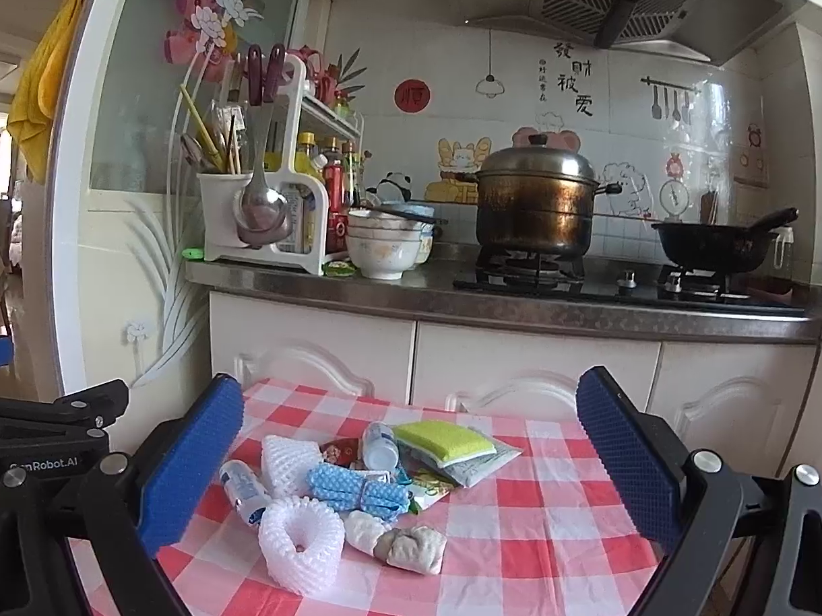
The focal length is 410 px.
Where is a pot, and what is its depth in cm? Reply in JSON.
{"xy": [536, 190], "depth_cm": 75.4}
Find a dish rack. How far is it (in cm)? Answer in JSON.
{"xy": [300, 97], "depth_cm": 66.9}
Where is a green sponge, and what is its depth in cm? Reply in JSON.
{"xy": [447, 443], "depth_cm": 45.4}
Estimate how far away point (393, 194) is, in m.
1.18
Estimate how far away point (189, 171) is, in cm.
73.8
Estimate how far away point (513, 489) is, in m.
0.43
